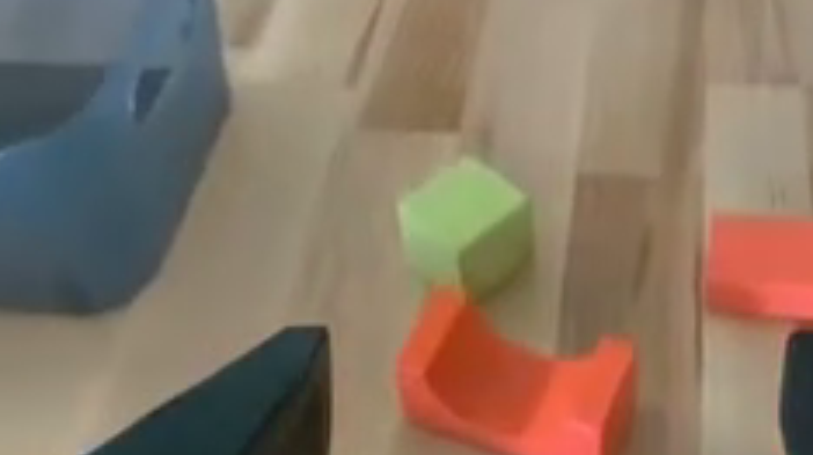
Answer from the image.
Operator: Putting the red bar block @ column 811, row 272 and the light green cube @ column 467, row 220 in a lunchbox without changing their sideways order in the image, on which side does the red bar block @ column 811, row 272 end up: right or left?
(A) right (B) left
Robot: A
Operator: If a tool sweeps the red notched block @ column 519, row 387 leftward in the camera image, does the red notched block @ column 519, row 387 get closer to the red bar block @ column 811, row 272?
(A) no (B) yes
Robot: A
